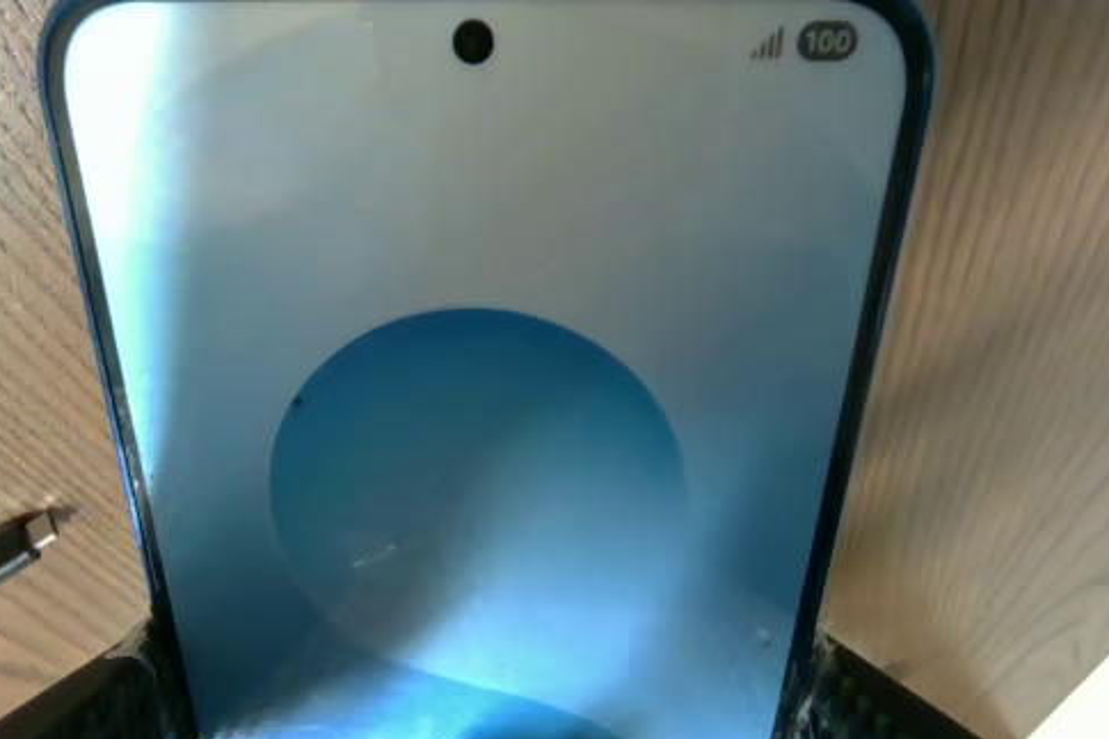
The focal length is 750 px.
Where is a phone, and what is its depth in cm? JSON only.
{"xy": [485, 236], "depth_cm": 7.1}
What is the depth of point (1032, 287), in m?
0.21
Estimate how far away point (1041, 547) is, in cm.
37.0
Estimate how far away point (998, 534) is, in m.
0.34
